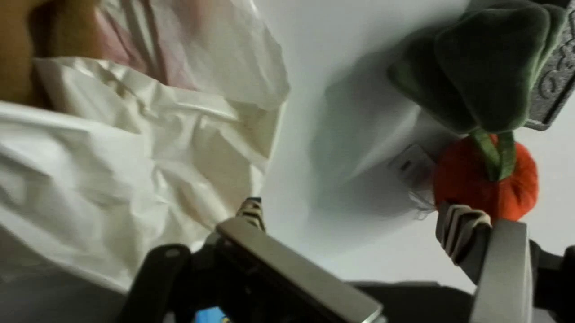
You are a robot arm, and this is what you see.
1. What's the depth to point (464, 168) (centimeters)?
Its depth is about 25.8cm.
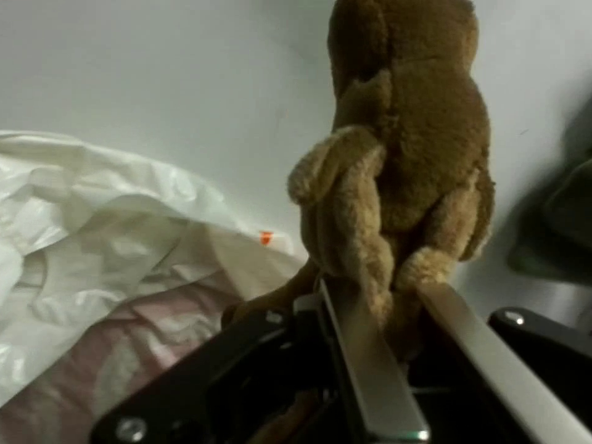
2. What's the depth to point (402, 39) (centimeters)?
Its depth is about 11.8cm.
